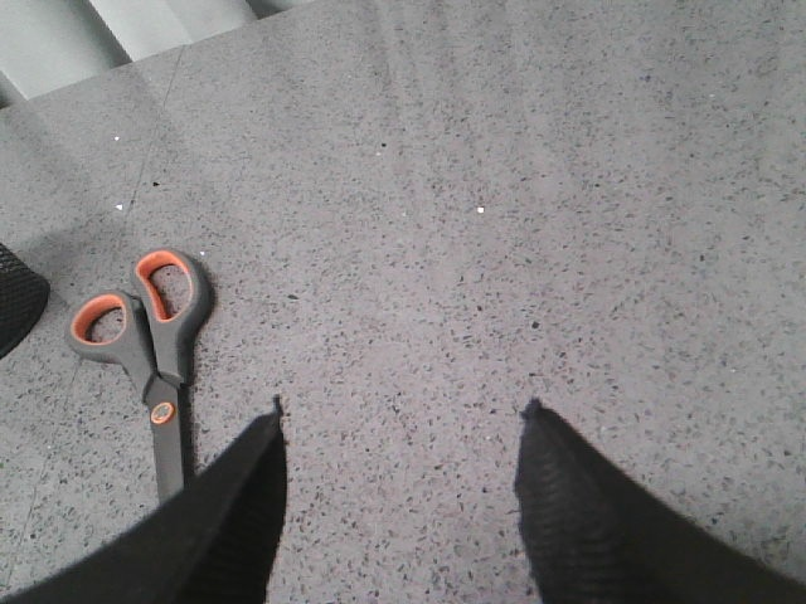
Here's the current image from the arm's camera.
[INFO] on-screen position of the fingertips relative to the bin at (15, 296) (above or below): below
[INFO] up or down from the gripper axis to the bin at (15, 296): down
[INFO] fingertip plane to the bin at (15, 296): 24.7 centimeters
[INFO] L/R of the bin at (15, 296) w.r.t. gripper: left
